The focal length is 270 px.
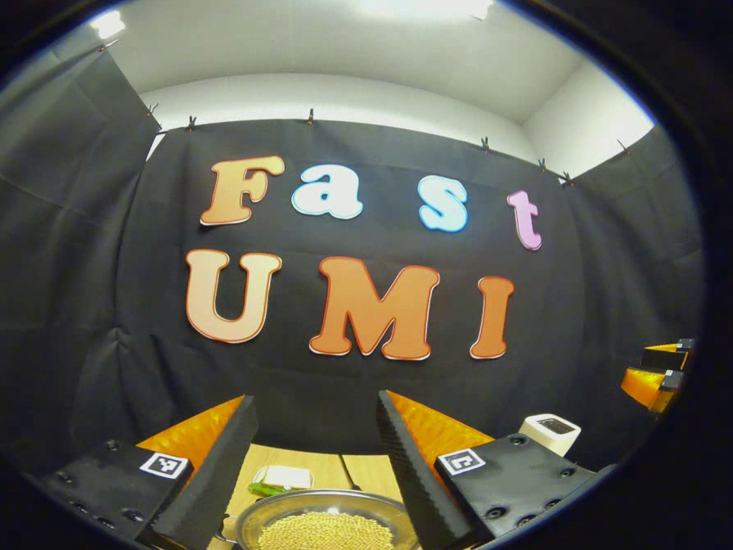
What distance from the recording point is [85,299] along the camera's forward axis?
1.380 feet

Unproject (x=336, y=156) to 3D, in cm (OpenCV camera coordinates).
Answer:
(-8.7, -48.5, 85.7)

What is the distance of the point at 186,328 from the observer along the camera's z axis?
25.97 inches

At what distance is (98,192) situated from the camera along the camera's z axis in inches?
18.82

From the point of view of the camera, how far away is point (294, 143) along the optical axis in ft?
2.820

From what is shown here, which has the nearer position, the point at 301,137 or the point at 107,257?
the point at 107,257

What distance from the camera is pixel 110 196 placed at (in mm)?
542

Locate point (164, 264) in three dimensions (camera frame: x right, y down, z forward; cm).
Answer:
(-66.3, -4.1, 68.1)

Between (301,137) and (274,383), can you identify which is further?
(301,137)

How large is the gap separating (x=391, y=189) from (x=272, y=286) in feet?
1.717

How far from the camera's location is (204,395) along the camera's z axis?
2.081ft

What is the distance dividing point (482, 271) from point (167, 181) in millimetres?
1188

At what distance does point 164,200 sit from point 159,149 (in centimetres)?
33.6

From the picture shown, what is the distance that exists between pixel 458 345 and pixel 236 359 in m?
0.666

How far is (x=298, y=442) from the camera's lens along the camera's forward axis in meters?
0.641

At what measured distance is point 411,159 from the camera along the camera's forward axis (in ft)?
2.905
